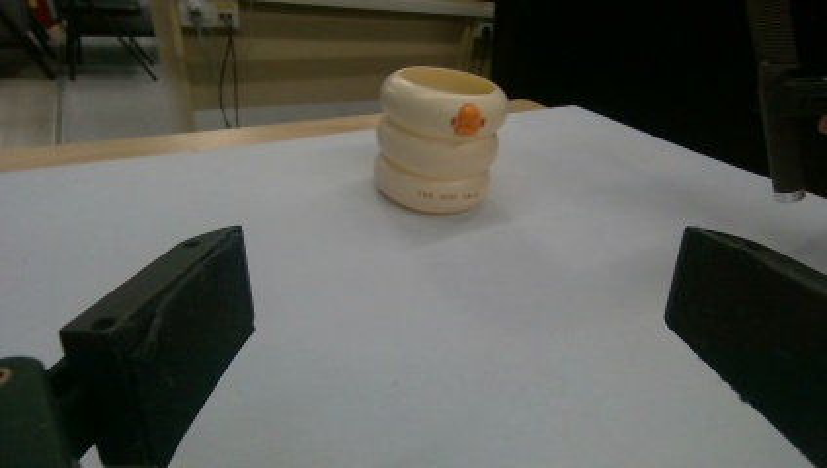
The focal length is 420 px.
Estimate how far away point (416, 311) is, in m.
0.258
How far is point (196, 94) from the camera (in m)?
1.449
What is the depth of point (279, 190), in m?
0.359
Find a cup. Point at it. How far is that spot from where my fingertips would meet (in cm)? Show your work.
Where the fingertips would meet: pixel (449, 262), depth ≈ 11.4 cm
Cup: pixel (443, 104), depth ≈ 30.2 cm
Forward = object depth - fingertip depth = 30.2 - 11.4 = 18.8 cm
Right of the fingertips ≈ 1.2 cm
Down from the fingertips ≈ -10.0 cm
Distance = sqrt(forward^2 + right^2 + down^2) = sqrt(18.8^2 + 1.2^2 + (-10.0)^2) = 21.3 cm
